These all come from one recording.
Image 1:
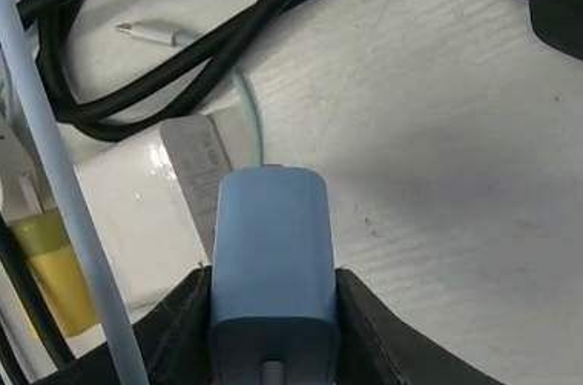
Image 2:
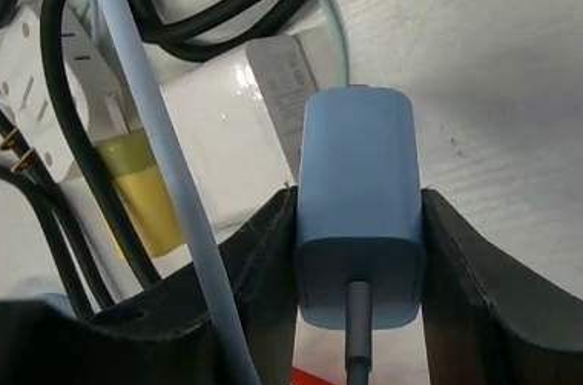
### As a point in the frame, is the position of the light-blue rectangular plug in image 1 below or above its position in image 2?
below

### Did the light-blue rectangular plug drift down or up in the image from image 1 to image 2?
up

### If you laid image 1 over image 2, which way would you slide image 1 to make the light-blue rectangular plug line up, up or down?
up

